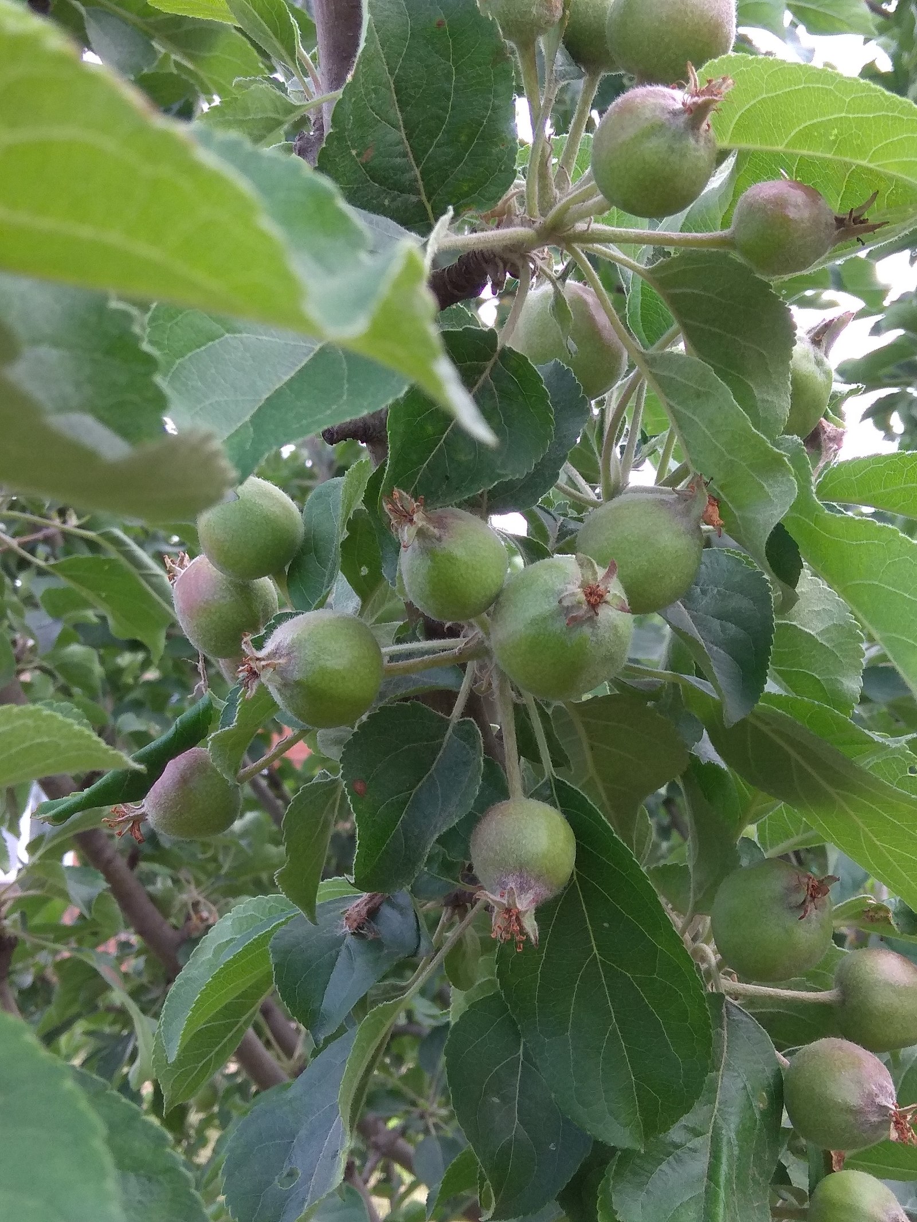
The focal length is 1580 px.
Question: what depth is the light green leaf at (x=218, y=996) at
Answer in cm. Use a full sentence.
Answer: The light green leaf at (x=218, y=996) lies at roughly 39.8 cm from the camera.

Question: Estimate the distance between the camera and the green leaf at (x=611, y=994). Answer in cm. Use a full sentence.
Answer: The green leaf at (x=611, y=994) sits 33.7 cm from the camera.

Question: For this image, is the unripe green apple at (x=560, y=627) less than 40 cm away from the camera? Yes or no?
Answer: Yes

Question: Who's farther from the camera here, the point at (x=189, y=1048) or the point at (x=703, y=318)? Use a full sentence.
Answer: From the camera's viewpoint, the farther of the point at (x=189, y=1048) and the point at (x=703, y=318) is the point at (x=189, y=1048).

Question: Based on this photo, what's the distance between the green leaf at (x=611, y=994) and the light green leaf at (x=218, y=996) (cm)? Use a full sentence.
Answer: distance from the green leaf at (x=611, y=994) to the light green leaf at (x=218, y=996) is roughly 11.3 cm

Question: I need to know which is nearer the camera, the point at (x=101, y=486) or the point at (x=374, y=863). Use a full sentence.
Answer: Looking at the point at (x=101, y=486) and the point at (x=374, y=863), the camera sits closer to the point at (x=101, y=486).

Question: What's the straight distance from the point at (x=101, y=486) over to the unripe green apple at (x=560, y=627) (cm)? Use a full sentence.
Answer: The actual distance between the point at (x=101, y=486) and the unripe green apple at (x=560, y=627) is close to 12.3 cm.

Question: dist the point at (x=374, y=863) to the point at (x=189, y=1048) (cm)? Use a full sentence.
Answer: The distance separating the point at (x=374, y=863) and the point at (x=189, y=1048) is roughly 11.2 cm.

